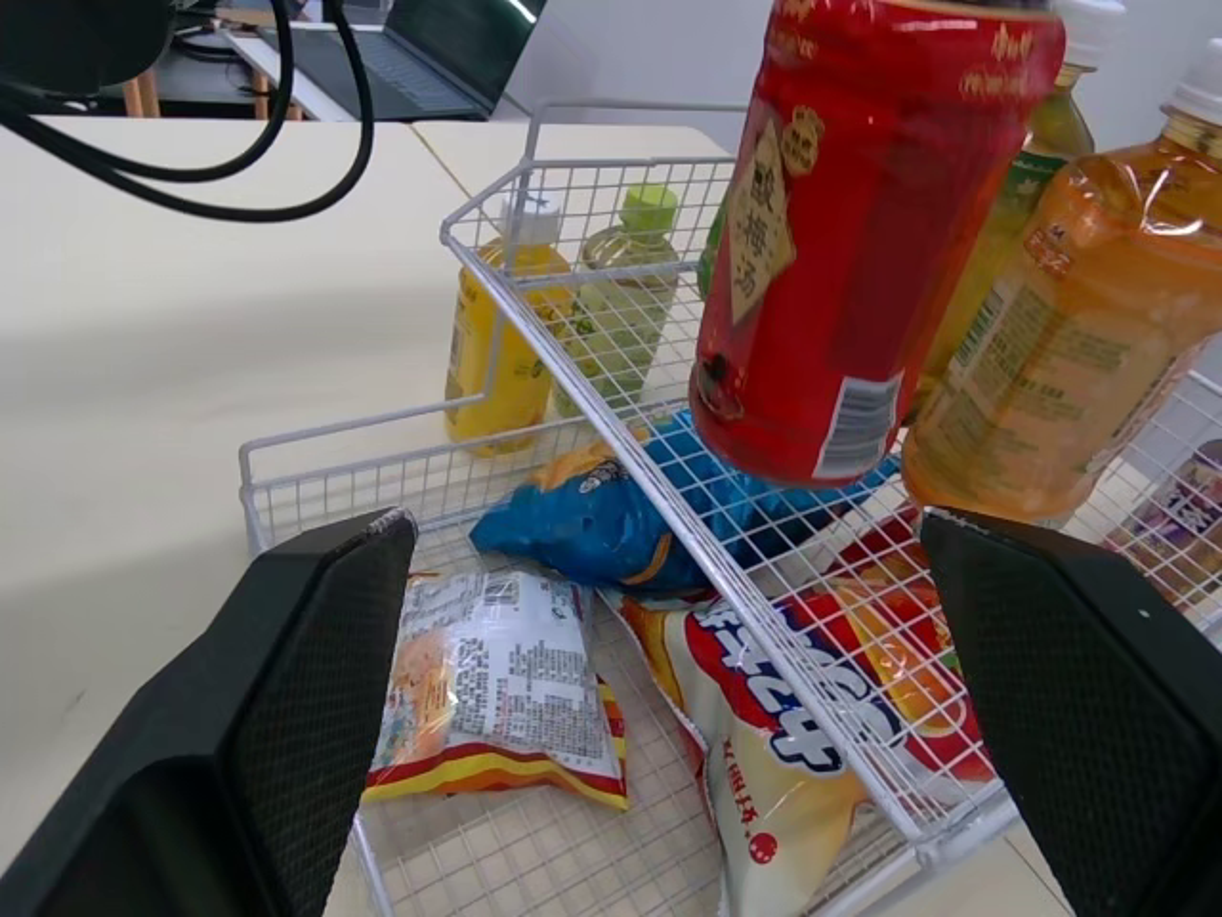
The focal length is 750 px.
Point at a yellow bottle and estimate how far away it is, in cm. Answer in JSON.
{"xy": [1100, 314], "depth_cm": 20.2}
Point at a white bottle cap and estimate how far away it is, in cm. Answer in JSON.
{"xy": [1198, 96], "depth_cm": 18.2}
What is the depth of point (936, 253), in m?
0.166
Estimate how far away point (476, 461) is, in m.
0.436
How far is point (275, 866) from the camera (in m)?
0.063
